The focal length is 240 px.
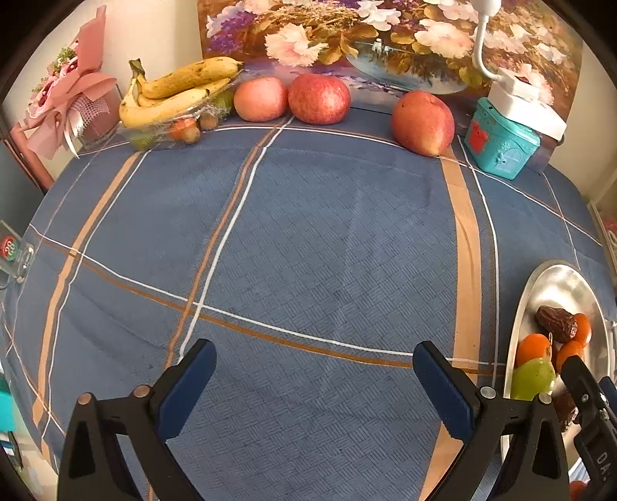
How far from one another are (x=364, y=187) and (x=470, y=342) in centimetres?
15.8

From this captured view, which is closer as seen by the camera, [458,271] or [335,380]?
[335,380]

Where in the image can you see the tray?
[555, 281]

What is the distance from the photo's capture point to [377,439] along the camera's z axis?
0.12 metres

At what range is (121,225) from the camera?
0.20 m

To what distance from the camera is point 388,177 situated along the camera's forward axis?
0.675 feet

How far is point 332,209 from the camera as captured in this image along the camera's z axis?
19.1 cm

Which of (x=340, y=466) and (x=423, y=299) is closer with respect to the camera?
(x=340, y=466)

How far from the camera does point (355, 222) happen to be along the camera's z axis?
18.5cm

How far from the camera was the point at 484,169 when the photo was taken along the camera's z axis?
0.22 metres

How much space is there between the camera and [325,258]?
17.4cm

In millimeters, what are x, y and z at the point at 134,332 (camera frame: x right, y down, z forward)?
(-147, 51, 151)

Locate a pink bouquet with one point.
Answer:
[66, 96]

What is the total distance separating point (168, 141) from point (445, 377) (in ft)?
1.22

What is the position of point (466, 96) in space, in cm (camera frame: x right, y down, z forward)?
(21.1, -24.0, 20.6)

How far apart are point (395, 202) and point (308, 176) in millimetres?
82

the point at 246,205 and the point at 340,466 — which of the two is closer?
the point at 340,466

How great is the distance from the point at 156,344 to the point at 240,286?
8.3 cm

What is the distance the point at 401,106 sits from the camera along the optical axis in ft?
0.64
